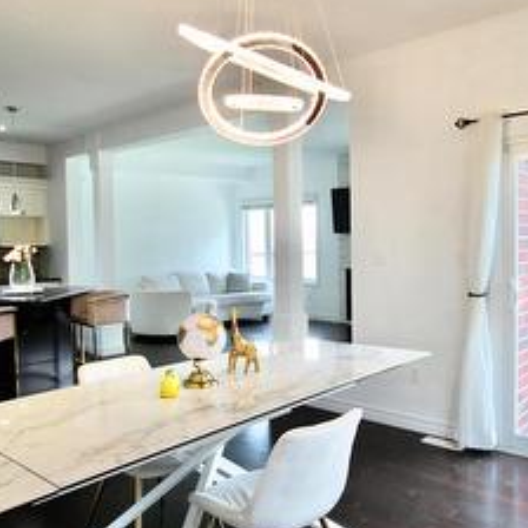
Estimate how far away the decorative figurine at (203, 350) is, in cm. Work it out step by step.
Edges: (201, 312), (201, 388)
True size ≈ 30.2 cm
Size in pixels = 388 - 312 = 76 px
Focal length ≈ 550 px
Depth = focal length × true size / size in pixels = 550 × 30.2 / 76 = 218.6 cm
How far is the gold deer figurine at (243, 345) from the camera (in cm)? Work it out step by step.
Edges: (234, 311), (234, 373)
True size ≈ 26.7 cm
Size in pixels = 373 - 311 = 62 px
Depth = focal length × true size / size in pixels = 550 × 26.7 / 62 = 236.9 cm
